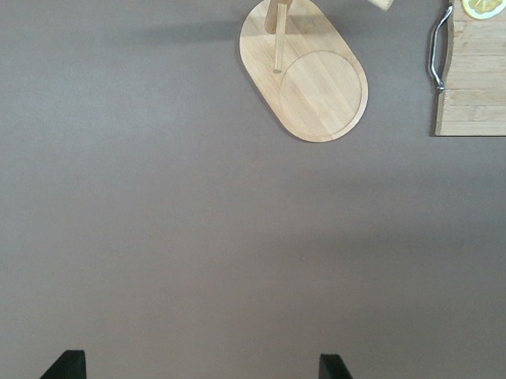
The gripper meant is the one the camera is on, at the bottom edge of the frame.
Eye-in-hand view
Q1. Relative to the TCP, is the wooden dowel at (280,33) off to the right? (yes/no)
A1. Yes

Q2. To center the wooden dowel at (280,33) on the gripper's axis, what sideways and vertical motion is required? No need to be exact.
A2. Right by 3 inches, up by 10 inches

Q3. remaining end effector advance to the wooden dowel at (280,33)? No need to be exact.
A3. Approx. 11 inches

